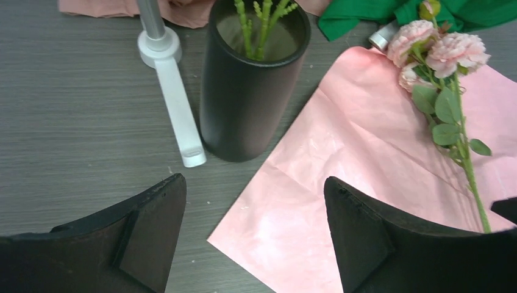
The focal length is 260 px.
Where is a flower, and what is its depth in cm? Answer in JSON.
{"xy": [458, 50], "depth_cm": 36.1}
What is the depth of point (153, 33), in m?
0.342
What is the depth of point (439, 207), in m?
0.389
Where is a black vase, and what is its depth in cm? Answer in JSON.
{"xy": [246, 85], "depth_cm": 19.2}
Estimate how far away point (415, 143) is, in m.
0.415
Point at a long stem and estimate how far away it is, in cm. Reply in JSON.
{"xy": [467, 161], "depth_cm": 38.9}
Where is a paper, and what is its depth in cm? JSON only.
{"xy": [356, 138], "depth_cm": 39.7}
